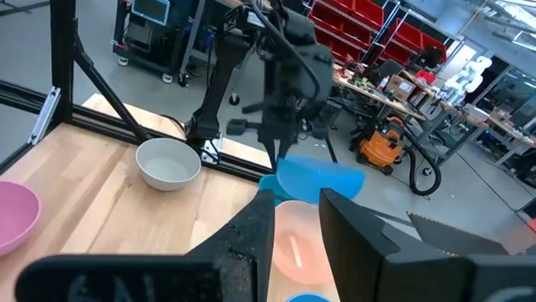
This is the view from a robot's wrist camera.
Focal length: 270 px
the grey-white bowl depth value (centimetres) = 80.0
the grey-white bowl real width (centimetres) = 16.5
